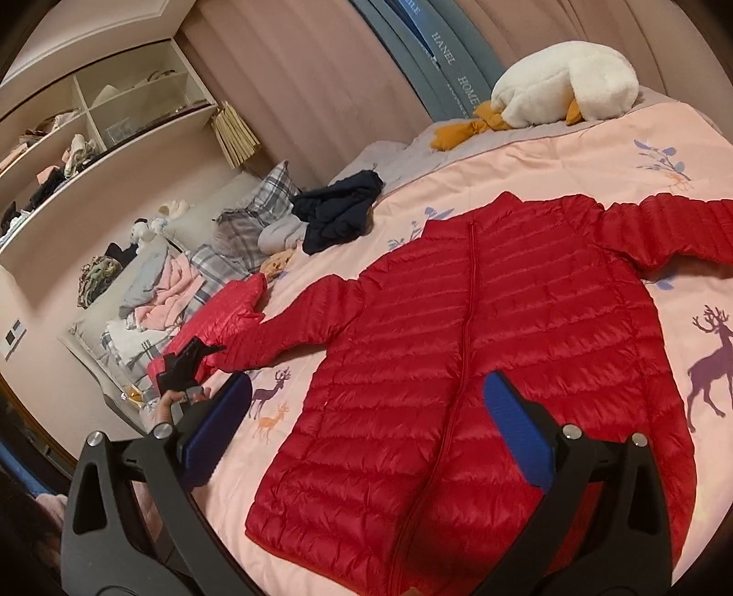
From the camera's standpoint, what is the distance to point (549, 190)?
0.432 m

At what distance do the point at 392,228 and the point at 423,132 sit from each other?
82.9 centimetres

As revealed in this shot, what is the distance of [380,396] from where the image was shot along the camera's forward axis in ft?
0.902

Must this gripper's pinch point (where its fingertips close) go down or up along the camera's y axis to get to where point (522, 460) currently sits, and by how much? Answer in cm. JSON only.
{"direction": "down", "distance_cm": 1.8}

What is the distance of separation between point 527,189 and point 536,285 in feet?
1.067

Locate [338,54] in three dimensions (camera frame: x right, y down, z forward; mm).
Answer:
(-148, -1222, 1064)

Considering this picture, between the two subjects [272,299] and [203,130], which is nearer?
[272,299]

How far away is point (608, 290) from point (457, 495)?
224 mm

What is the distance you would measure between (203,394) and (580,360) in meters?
0.528

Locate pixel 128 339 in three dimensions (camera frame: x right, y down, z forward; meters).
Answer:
(-0.845, 0.168, 0.721)

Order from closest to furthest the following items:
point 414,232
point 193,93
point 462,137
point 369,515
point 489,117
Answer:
point 369,515
point 414,232
point 489,117
point 462,137
point 193,93

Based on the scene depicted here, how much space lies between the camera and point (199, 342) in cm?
43.2

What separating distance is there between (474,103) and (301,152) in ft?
3.445

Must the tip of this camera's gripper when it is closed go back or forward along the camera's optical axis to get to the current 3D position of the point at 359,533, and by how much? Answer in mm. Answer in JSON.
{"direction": "forward", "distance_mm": 24}

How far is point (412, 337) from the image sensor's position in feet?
1.062

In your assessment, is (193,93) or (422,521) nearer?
(422,521)

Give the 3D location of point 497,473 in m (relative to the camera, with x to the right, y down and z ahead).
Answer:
(0.088, 0.123, 0.146)

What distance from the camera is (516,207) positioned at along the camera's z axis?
0.396 m

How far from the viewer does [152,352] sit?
0.732 metres

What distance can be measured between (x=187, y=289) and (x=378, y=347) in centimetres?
87.4

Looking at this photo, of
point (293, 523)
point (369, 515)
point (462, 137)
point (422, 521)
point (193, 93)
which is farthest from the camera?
point (193, 93)

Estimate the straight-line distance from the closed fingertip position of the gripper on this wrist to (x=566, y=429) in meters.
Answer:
0.090

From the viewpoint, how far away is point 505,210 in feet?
1.333

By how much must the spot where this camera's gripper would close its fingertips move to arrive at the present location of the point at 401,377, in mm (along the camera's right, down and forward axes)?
(34, 52, 153)

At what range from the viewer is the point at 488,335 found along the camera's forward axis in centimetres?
26.0

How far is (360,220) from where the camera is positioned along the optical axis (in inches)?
30.27

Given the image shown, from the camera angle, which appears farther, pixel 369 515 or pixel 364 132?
pixel 364 132
